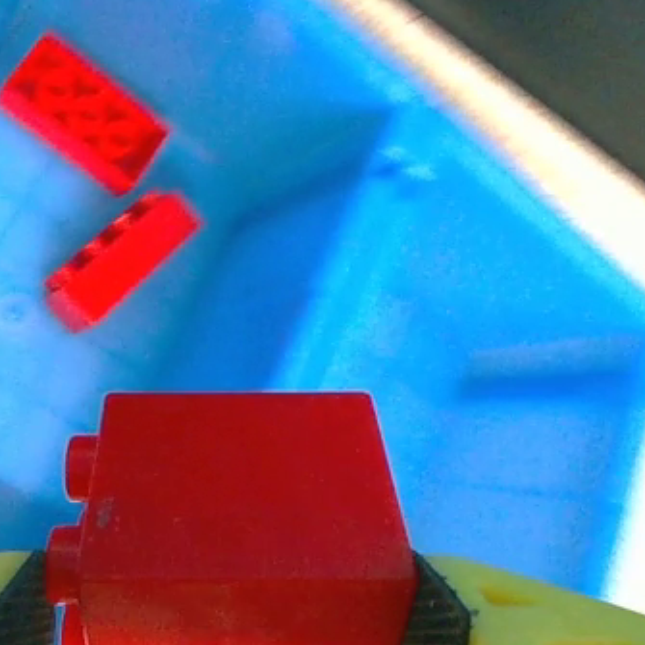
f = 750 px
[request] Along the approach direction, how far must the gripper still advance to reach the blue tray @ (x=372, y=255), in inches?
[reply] Approximately 6.5 inches.
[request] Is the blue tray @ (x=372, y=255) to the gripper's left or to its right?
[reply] Right.
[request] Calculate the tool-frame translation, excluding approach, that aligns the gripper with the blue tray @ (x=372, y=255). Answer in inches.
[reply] 1.9 inches to the right; 0.9 inches down.
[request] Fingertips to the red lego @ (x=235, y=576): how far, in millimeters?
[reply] Approximately 9 millimeters.
